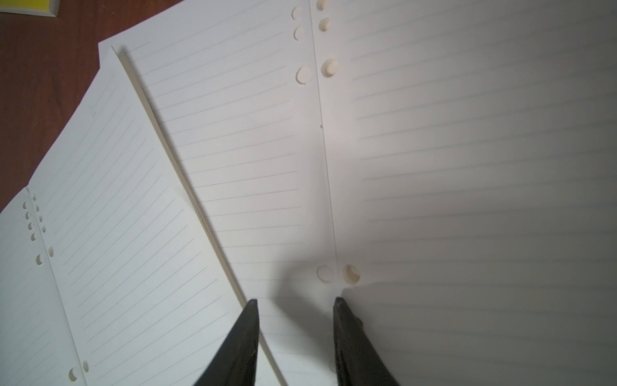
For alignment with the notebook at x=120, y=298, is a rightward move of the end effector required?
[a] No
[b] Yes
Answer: [a]
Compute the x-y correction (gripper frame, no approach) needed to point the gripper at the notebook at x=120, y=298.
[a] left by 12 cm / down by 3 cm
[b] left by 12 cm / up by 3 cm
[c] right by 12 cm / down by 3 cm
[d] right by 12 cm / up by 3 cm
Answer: [a]
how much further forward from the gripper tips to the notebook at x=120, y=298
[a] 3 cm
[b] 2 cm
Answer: [a]
